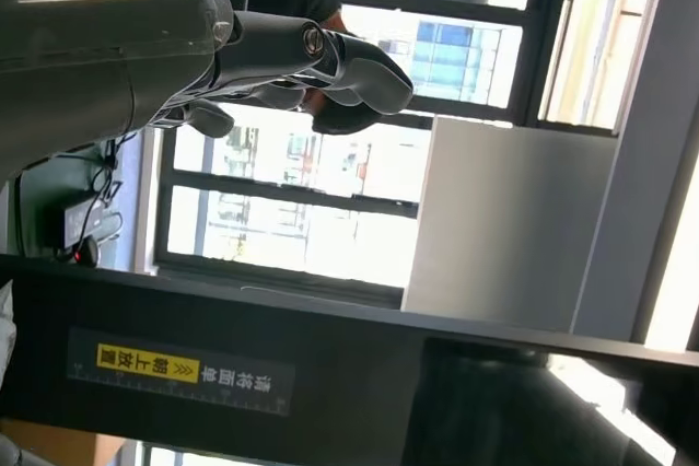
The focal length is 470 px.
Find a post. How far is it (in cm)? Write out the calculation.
Location: (657, 146)
Opposite edges: (620, 137), (686, 155)
Size in the image = sqrt((686 - 620)^2 + (155 - 137)^2) = 68 px
Real size: about 22.8 cm
Depth = focal length * real size / size in the image = 470 * 22.8 / 68 = 157.6 cm
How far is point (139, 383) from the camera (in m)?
0.415
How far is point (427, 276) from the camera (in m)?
1.944
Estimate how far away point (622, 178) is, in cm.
167.4
